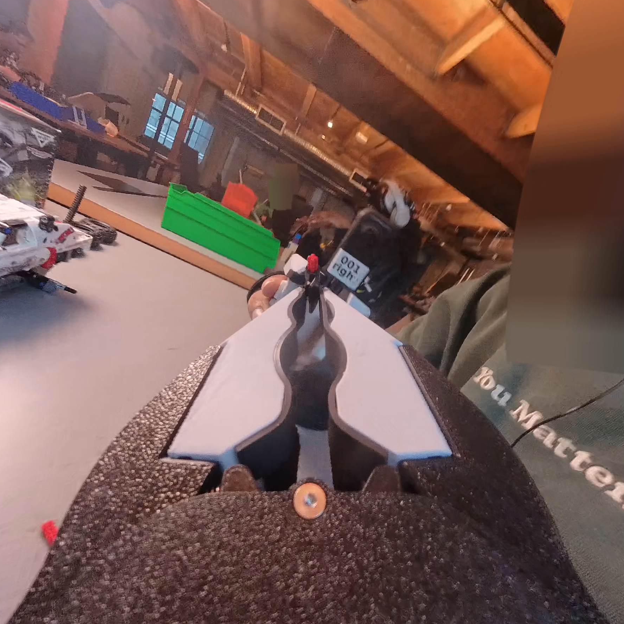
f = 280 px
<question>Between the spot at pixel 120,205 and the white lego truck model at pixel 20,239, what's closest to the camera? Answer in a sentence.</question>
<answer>Comparing how far the spot at pixel 120,205 and the white lego truck model at pixel 20,239 are from the camera, the nearer is the white lego truck model at pixel 20,239.</answer>
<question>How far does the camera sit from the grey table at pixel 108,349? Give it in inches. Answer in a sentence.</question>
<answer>The grey table at pixel 108,349 appears at a camera distance of 11 inches.</answer>
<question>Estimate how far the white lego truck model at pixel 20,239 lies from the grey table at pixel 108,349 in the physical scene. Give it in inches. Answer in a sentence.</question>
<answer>A straight line from the grey table at pixel 108,349 to the white lego truck model at pixel 20,239 would be 5 inches long.</answer>
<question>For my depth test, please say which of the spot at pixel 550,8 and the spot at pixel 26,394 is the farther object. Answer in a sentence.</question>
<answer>Seen from the camera, of the spot at pixel 550,8 and the spot at pixel 26,394 the further one is the spot at pixel 550,8.</answer>
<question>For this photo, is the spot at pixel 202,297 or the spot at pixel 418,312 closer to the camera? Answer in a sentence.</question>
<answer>Of the spot at pixel 202,297 and the spot at pixel 418,312, the shallower in depth is the spot at pixel 202,297.</answer>
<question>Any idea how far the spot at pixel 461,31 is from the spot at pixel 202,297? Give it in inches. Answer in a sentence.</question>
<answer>The Euclidean distance from the spot at pixel 461,31 to the spot at pixel 202,297 measures 166 inches.</answer>
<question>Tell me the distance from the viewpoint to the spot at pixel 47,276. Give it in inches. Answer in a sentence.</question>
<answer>From the lens, the spot at pixel 47,276 is about 14 inches away.</answer>
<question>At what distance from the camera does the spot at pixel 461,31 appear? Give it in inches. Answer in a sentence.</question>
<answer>The spot at pixel 461,31 has a depth from the camera of 119 inches.</answer>
